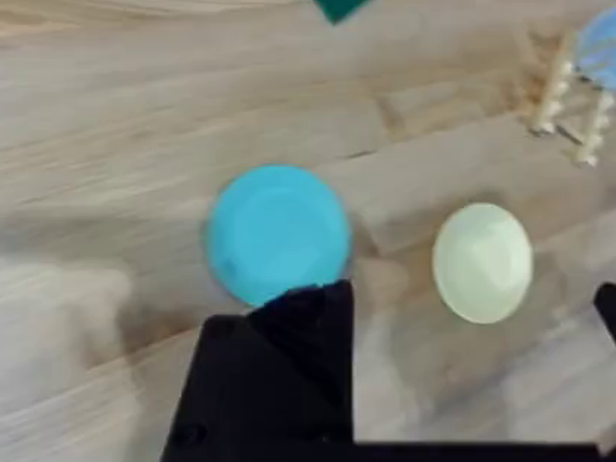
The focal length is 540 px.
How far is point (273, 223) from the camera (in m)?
0.42
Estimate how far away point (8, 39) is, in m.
0.36
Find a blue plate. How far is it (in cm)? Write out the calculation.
Position in the image: (277, 233)
Edges: (206, 253), (343, 209)
Apparent span = √((343 − 206)² + (253 − 209)²) = 144 px
Actual span ≈ 11.6 cm
Depth = focal length × actual span / apparent span = 540 × 11.6 / 144 = 43.5 cm
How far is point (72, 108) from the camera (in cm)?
37.2
